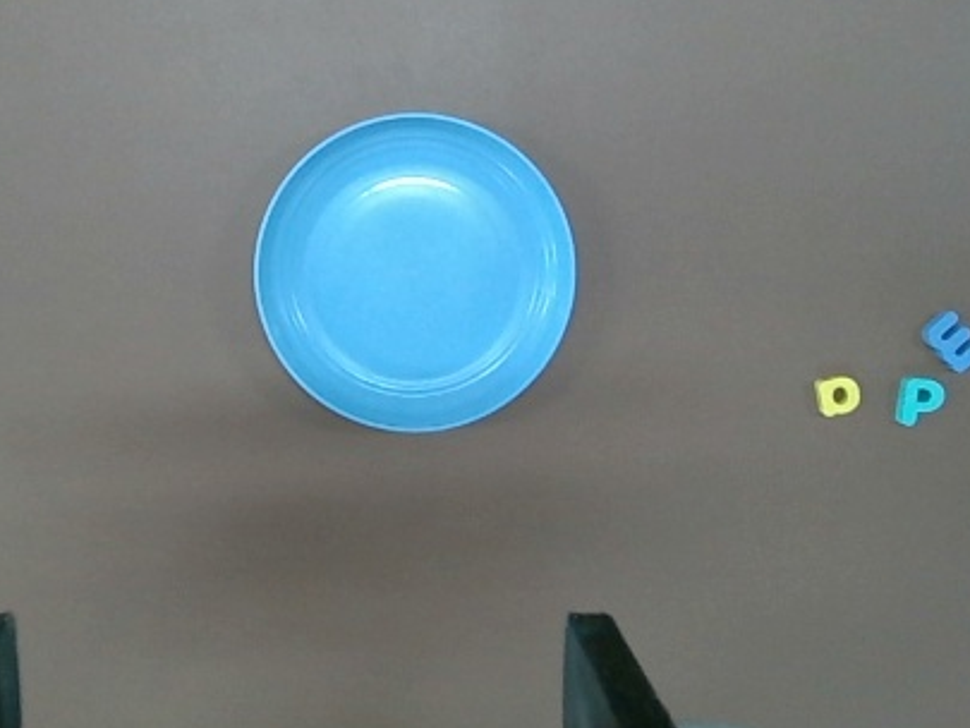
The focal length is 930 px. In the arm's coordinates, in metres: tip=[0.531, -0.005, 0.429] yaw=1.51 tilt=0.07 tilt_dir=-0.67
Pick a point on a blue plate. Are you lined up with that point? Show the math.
Blue plate: pixel (417, 243)
Spot straight below the gripper: (361, 286)
Error right in the picture ≈ 0.035 m
Error up in the picture ≈ 0.026 m
Picture right, in the arm's axes = (cos(yaw), sin(yaw)) = (cos(1.51), sin(1.51)) = (0.061, 0.998)
Picture up, in the arm's axes = (-sin(yaw), cos(yaw)) = (-0.998, 0.061)
Move = error right × picture right + error up × picture up = 0.035 × (0.061, 0.998) + 0.026 × (-0.998, 0.061) = (-0.024, 0.037) m
Target = tip + move = (0.531, -0.005) + (-0.024, 0.037) = (0.507, 0.032) m
Length of the move = √((-0.024)² + 0.037²) = 0.044 m
Lined up (within 0.02 m)? 0.044 ≥ 0.02, so no
